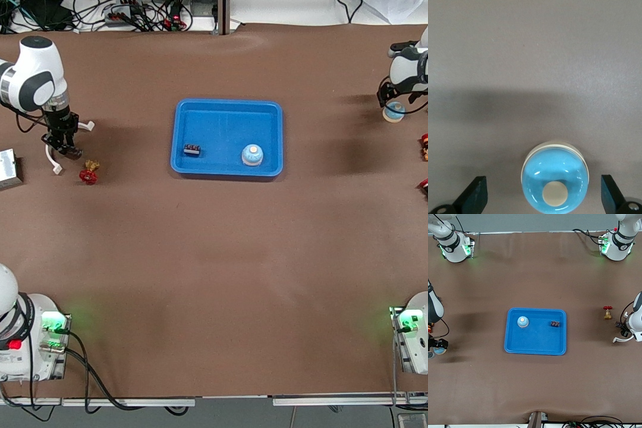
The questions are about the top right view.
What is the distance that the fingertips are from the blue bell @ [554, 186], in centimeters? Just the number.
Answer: 1.7
